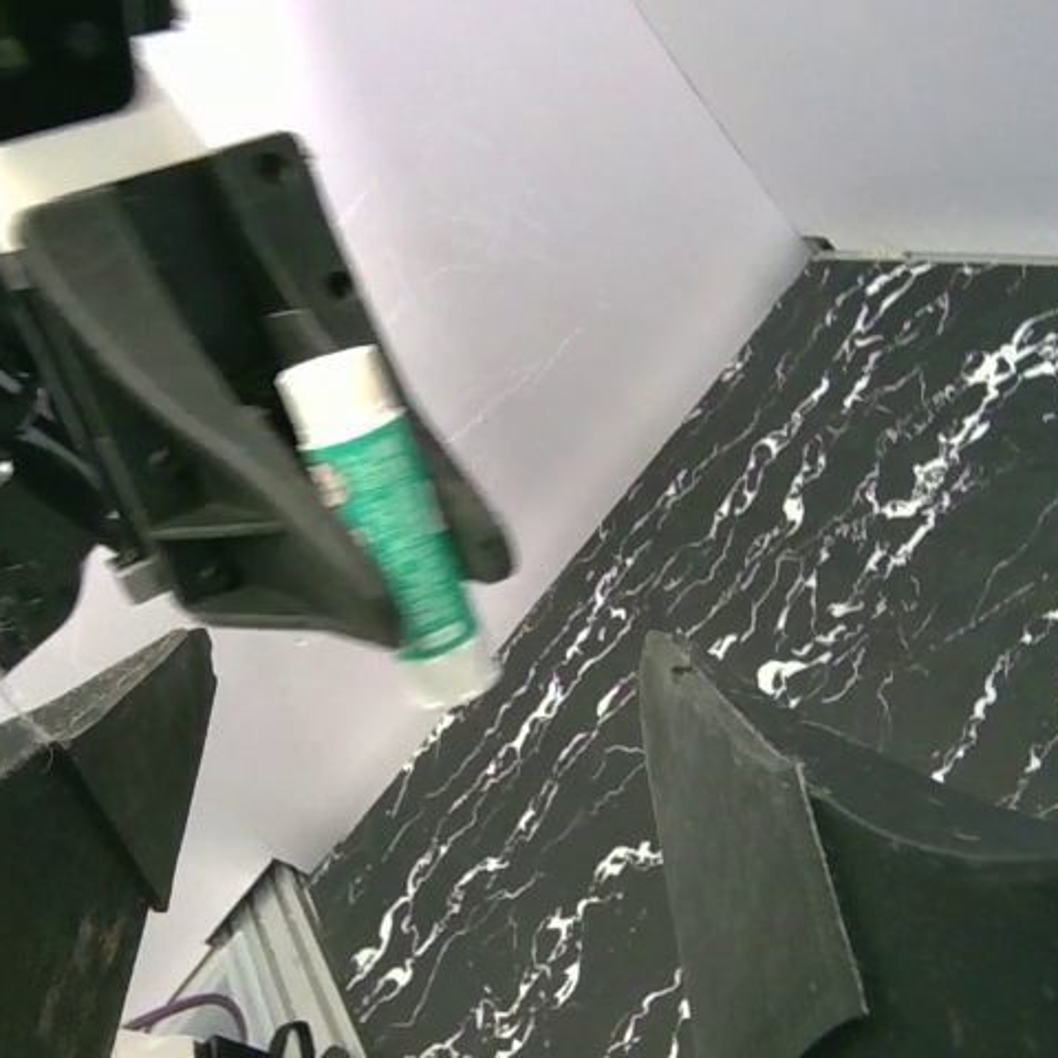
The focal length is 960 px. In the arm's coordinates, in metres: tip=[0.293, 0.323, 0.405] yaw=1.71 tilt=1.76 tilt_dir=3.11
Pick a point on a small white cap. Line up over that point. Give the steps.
Small white cap: at (336, 386)
Where the gripper would land: below the image
Gap right in the image: about 0.002 m
Gap up in the image: about 0.050 m
Image right, in the arm's axes = (cos(yaw), sin(yaw)) = (cos(1.71), sin(1.71)) = (-0.139, 0.990)
Image up, in the arm's axes = (-sin(yaw), cos(yaw)) = (-0.990, -0.139)
Move = gap right * image right + gap up * image up = 0.002 * (-0.139, 0.990) + 0.050 * (-0.990, -0.139) = (-0.050, -0.005) m
Target = tip + move = (0.293, 0.323) + (-0.050, -0.005) = (0.243, 0.318) m
Distance to move = sqrt((-0.050)^2 + (-0.005)^2) = 0.050 m
Lined up to begin with (within 0.02 m)? 0.050 >= 0.02, so no
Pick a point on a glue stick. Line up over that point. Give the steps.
Glue stick: at (362, 457)
Where the gripper would land: below the image
Gap right in the image: about -0.003 m
Gap up in the image: about 0.044 m
Image right, in the arm's axes = (cos(yaw), sin(yaw)) = (cos(1.71), sin(1.71)) = (-0.139, 0.990)
Image up, in the arm's axes = (-sin(yaw), cos(yaw)) = (-0.990, -0.139)
Move = gap right * image right + gap up * image up = -0.003 * (-0.139, 0.990) + 0.044 * (-0.990, -0.139) = (-0.043, -0.009) m
Target = tip + move = (0.293, 0.323) + (-0.043, -0.009) = (0.250, 0.314) m
Distance to move = sqrt((-0.043)^2 + (-0.009)^2) = 0.044 m
Lined up to begin with (within 0.02 m)? 0.044 >= 0.02, so no
